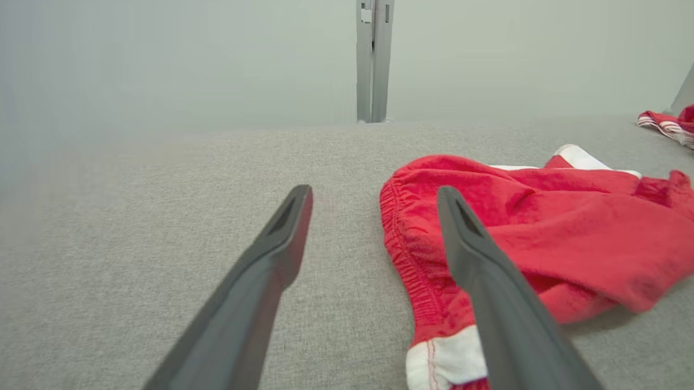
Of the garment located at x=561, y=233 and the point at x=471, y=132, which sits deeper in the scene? The point at x=471, y=132
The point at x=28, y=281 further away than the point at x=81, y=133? No
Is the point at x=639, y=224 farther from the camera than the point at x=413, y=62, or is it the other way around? The point at x=413, y=62
